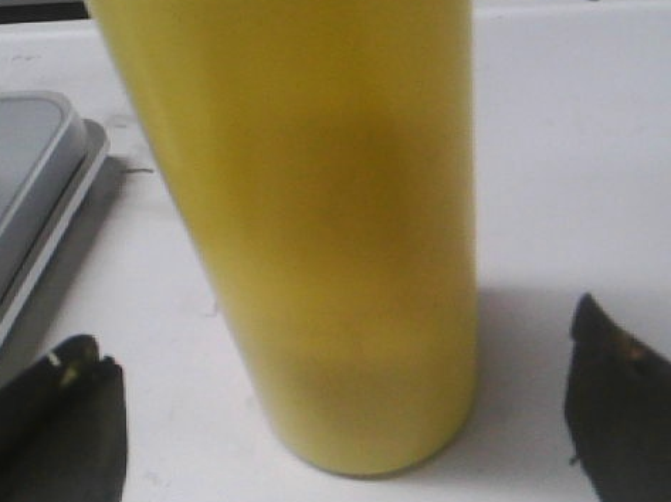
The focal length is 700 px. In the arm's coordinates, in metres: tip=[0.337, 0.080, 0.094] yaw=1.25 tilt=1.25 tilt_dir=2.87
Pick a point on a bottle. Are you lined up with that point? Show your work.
Bottle: at (304, 179)
Where the gripper would land if it went straight down: below the image
Gap right in the image ≈ -0.001 m
Gap up in the image ≈ 0.016 m
Image right, in the arm's axes = (cos(yaw), sin(yaw)) = (cos(1.25), sin(1.25)) = (0.315, 0.949)
Image up, in the arm's axes = (-sin(yaw), cos(yaw)) = (-0.949, 0.315)
Move = gap right × image right + gap up × image up = -0.001 × (0.315, 0.949) + 0.016 × (-0.949, 0.315) = (-0.015, 0.004) m
Target = tip + move = (0.337, 0.080) + (-0.015, 0.004) = (0.322, 0.084) m
Distance to move = √((-0.015)² + 0.004²) = 0.016 m
Lined up (within 0.02 m)? 0.016 < 0.02, so yes
